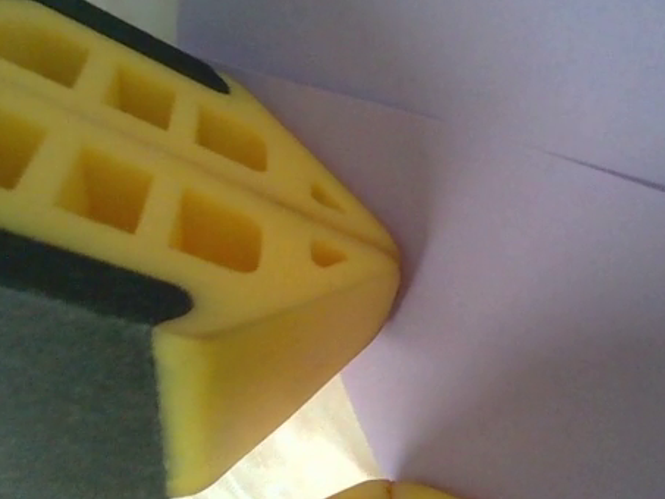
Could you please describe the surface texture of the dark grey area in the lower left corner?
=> Speckled and slightly grainy
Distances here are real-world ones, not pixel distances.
Please estimate how far the point at (554, 140) lies from the point at (538, 394). Round it. Say it as you would aloud.
=> Three centimetres
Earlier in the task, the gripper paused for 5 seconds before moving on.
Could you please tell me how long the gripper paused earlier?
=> 5 seconds
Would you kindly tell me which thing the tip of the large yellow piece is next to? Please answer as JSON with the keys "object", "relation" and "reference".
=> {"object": "tip of the large yellow piece", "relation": "next to", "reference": "pale purple sheet"}
So how far is the point at (366, 339) from the paper near (576, 229)? Round it. Say it as you would aloud.
=> Four centimetres
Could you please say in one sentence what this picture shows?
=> A close-up shows a yellow, tapered gripper finger with hollow openings and dark strips beside pale purple, paper-like sheets, with a bright patch and a bit of another yellow piece at the bottom.
